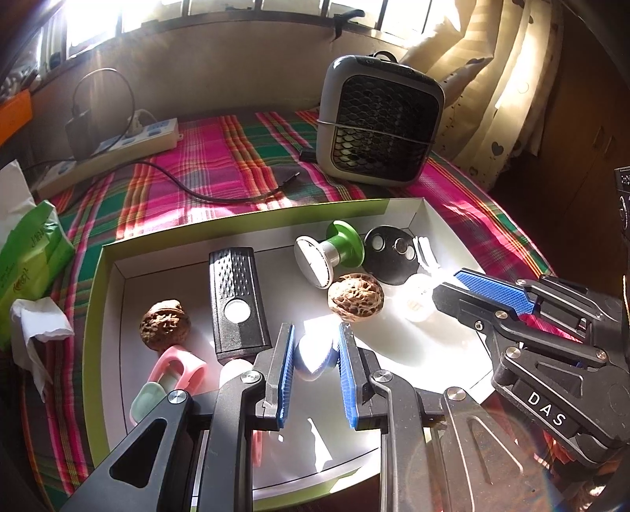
| the spot at column 211, row 234-the spot at column 446, row 167 closer to camera | spot at column 211, row 234 |
| depth at the spot at column 292, row 398 (cm) | 11.0 |
| the spot at column 401, row 345 to the spot at column 343, row 370 depth separation (cm) | 4.6 |
| the spot at column 501, row 238 to the spot at column 343, row 370 straight line (cm) | 27.7 |
| depth at the spot at column 501, row 238 (cm) | 23.5 |
| the spot at column 358, row 426 distance from lens (cm) | 6.4 |
| Euclidean the spot at column 446, row 167–the spot at column 211, row 234 (cm) | 37.6 |
